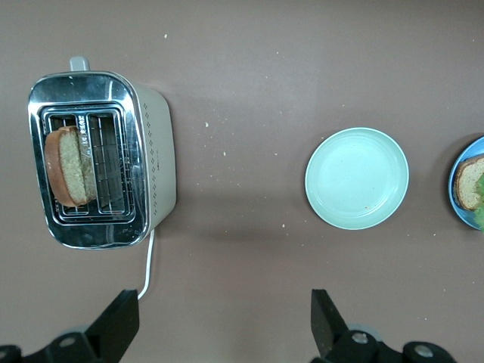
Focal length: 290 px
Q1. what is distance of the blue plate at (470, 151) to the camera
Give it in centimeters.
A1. 55.7 cm

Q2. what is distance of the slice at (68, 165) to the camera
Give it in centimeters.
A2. 37.0 cm

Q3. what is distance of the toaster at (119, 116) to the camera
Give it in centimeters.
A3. 38.9 cm

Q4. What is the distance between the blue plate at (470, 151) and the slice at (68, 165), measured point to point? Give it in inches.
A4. 26.9 in

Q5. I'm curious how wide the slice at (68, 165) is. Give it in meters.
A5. 0.059 m

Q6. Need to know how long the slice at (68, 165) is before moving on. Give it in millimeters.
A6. 102 mm

